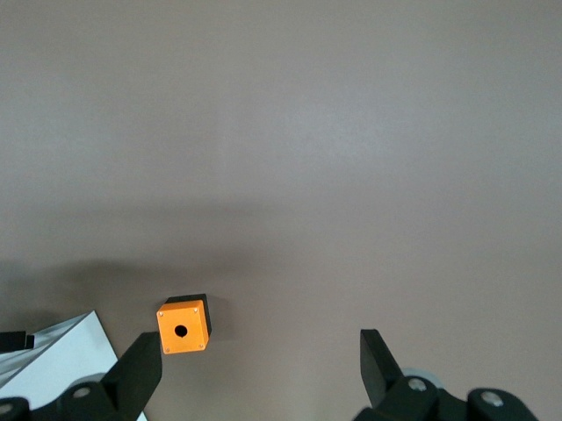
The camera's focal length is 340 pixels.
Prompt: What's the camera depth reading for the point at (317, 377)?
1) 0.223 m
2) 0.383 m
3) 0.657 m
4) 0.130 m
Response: 3

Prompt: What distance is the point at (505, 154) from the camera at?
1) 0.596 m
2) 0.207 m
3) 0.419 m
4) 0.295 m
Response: 1

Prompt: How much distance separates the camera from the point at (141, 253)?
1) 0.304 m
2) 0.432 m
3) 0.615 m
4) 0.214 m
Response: 3

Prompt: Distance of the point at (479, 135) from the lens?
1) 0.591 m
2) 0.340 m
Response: 1

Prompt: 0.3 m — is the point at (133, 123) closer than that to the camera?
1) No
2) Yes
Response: 1

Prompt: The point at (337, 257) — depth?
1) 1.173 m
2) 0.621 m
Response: 2

